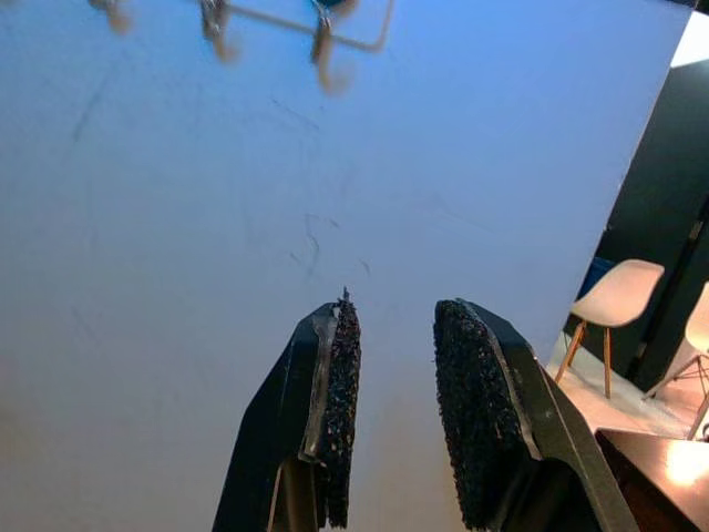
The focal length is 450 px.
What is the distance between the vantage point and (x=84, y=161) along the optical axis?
0.714 ft

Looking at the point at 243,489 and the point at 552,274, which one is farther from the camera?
the point at 552,274

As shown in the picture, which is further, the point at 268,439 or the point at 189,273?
the point at 189,273

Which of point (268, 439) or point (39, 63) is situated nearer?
point (268, 439)

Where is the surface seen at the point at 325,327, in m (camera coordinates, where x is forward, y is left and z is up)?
(0.092, 0.006, -0.013)

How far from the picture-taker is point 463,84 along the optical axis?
0.750 feet

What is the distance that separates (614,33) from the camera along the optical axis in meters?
0.23

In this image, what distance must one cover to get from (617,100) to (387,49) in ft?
0.42

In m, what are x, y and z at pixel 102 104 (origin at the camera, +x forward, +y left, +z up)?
(0.212, 0.123, 0.077)

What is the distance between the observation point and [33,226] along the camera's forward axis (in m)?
0.22

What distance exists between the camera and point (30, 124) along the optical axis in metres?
0.21

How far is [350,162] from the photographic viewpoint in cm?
23.3

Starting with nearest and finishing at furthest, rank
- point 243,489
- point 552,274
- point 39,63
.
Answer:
1. point 243,489
2. point 39,63
3. point 552,274

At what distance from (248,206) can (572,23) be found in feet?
0.63

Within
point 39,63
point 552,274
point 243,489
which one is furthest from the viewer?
point 552,274

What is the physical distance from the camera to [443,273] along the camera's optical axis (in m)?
0.25

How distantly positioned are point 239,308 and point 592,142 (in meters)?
0.22

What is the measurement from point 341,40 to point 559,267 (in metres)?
0.18

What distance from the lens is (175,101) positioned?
0.706 ft

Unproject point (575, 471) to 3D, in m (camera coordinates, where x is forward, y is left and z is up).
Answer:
(0.065, -0.032, -0.031)

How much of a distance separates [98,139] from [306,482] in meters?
0.21

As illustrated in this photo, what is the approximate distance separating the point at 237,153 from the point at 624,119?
21.0 centimetres

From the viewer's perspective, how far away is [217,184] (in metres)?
0.23
